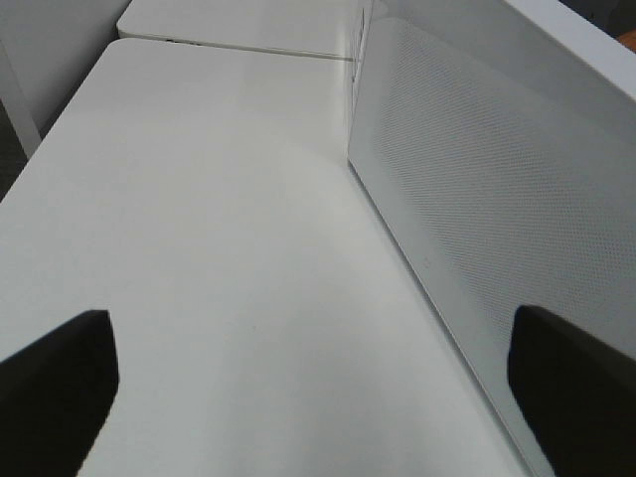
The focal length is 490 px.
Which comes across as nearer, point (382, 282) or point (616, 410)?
point (616, 410)

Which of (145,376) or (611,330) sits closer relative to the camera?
(611,330)

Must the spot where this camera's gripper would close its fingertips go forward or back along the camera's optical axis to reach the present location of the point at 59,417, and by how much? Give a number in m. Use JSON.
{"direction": "back", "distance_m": 0.025}

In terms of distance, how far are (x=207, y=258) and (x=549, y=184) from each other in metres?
0.28

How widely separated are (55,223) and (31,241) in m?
0.03

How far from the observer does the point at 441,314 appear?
1.313ft

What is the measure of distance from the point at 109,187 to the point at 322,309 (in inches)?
9.72

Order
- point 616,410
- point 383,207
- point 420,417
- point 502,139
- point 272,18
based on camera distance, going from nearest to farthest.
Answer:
point 616,410, point 502,139, point 420,417, point 383,207, point 272,18

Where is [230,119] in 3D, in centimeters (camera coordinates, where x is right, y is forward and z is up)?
(-9.9, 56.6, 11.2)

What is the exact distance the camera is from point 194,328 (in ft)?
1.26

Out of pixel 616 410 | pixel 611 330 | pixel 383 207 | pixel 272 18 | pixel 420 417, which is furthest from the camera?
pixel 272 18

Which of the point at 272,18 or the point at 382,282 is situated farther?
the point at 272,18

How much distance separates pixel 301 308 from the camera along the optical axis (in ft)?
1.32

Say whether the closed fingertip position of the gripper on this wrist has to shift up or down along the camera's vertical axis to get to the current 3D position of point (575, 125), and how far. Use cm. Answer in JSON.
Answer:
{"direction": "up", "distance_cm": 7.6}

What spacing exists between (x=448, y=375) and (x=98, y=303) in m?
0.28

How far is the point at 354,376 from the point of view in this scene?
0.36 meters

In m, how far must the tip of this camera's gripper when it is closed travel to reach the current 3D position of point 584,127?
0.19

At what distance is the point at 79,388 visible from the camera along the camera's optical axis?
102 millimetres

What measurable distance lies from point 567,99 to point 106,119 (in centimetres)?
47.8

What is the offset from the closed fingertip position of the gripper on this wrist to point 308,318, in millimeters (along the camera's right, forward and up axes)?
(-6, 275, -50)

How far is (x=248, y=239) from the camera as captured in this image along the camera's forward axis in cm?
44.8

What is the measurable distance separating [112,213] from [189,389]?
0.639ft

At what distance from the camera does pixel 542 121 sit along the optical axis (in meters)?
0.26

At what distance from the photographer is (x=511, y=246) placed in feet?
1.00

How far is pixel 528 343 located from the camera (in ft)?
0.37

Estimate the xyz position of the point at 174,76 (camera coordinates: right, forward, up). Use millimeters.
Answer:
(-179, 621, 178)

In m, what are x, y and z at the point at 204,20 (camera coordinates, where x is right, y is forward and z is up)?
(-0.163, 0.720, 0.286)
